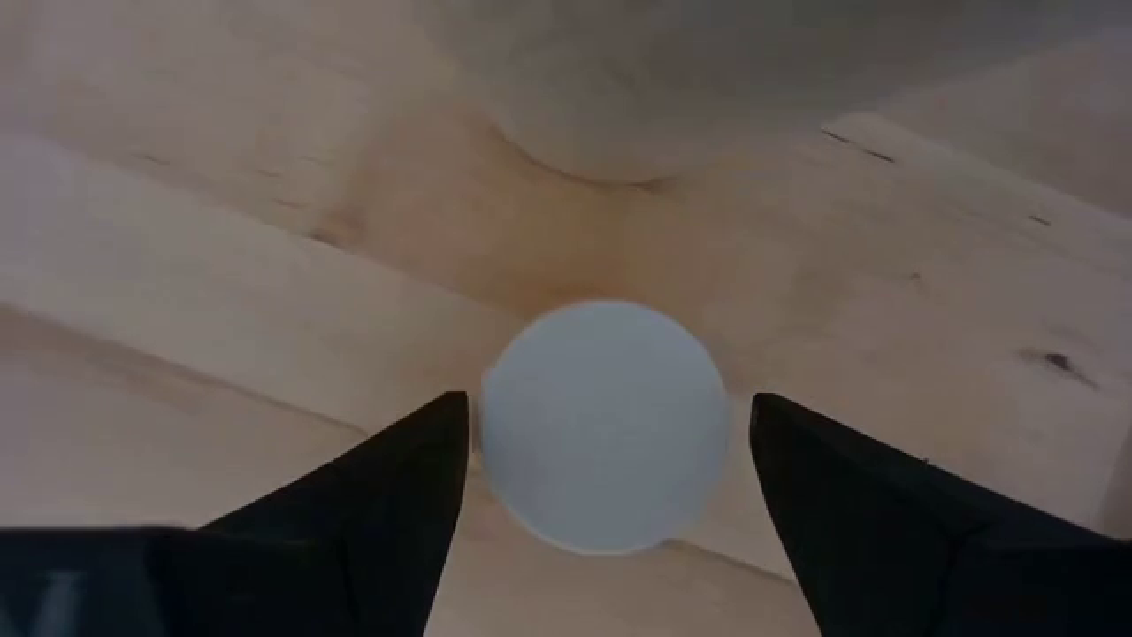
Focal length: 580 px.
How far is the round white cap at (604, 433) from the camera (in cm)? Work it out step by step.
Physical size: about 4.4 cm
Opposite edges: (604, 301), (604, 554)
Size in the image = 554 - 301 = 253 px
Distance from the camera = focal length * physical size / size in the image = 580 * 4.4 / 253 = 10.1 cm
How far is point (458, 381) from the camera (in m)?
0.17
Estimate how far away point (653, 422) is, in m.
0.10
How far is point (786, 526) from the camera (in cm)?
9.3
